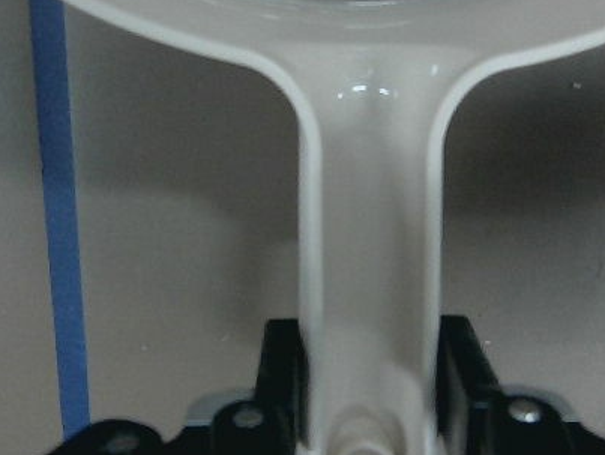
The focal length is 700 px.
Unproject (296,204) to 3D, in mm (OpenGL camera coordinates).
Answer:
(-2, 7, -222)

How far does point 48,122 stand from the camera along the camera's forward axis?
21.1cm

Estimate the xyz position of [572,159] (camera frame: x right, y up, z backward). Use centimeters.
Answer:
(8.5, 2.1, -21.9)

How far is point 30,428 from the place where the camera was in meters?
0.247

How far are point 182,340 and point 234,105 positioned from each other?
81mm

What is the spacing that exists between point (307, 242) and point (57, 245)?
0.104 meters

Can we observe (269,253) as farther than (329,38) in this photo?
Yes

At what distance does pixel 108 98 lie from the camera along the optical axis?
0.686ft

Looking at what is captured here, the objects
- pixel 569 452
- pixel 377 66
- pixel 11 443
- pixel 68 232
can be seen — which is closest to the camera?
pixel 569 452

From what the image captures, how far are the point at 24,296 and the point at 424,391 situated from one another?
13.8 cm

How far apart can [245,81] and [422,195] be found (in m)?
0.079

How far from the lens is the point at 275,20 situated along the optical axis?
0.188 metres

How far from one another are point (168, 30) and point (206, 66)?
0.069 metres

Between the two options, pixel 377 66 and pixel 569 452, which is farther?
pixel 377 66

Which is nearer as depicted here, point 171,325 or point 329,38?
point 329,38

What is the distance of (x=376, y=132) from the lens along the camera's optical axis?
155mm

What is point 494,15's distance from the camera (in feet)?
0.611

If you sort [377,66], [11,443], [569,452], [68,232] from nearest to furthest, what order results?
[569,452], [377,66], [68,232], [11,443]

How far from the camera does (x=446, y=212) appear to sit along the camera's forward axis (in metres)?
0.224

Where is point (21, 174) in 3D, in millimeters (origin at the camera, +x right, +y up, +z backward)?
(-86, 16, -216)

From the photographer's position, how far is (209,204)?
221 mm

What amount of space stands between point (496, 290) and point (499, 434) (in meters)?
0.133

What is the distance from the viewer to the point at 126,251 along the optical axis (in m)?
0.226
